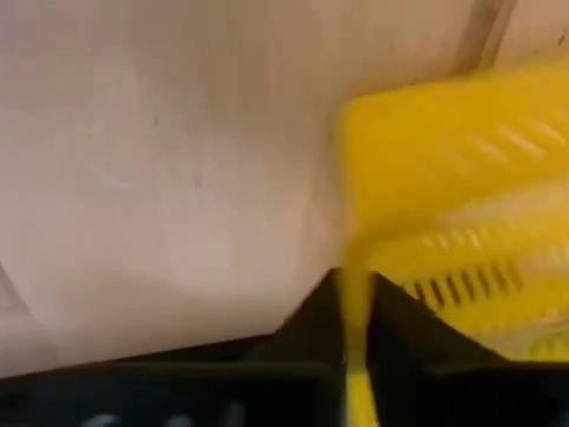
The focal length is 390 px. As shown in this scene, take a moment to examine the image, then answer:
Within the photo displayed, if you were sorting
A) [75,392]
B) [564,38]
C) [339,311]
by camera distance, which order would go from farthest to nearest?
[564,38] > [339,311] > [75,392]

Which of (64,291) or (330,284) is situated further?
(64,291)

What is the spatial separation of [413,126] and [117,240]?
3.77 inches

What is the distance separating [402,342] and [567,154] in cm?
9.1

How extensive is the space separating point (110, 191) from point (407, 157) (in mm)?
86

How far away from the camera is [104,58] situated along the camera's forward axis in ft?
0.296

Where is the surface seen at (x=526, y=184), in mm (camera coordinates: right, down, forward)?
(79, -10, 119)

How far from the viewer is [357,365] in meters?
0.091

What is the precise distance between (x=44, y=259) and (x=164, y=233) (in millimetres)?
35

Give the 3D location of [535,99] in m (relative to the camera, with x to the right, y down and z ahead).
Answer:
(0.074, -0.034, 0.106)

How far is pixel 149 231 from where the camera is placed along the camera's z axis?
12.5 cm

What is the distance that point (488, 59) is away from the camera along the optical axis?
105 millimetres

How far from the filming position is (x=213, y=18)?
8.9 cm

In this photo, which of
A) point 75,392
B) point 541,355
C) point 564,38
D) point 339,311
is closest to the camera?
point 75,392

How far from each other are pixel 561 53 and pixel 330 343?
10.8 centimetres

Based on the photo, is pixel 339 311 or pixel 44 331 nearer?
pixel 339 311

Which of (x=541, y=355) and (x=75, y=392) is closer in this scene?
(x=75, y=392)

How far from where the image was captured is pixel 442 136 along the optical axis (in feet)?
0.359

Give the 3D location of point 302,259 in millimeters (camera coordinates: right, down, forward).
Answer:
(7, 18, 149)

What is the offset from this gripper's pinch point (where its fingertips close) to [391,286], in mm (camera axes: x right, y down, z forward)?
(5, -2, -19)

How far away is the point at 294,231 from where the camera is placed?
0.138 metres

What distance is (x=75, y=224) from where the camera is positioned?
118 mm

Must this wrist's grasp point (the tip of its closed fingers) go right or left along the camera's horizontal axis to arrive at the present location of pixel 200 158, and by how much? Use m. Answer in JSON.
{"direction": "left", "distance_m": 0.044}

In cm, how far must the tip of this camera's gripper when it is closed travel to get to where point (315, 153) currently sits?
4.0

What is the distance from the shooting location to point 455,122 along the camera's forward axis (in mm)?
107

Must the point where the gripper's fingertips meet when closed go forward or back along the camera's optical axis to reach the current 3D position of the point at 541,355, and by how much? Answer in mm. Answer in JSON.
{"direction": "forward", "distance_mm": 24}

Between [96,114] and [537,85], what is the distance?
0.394 ft
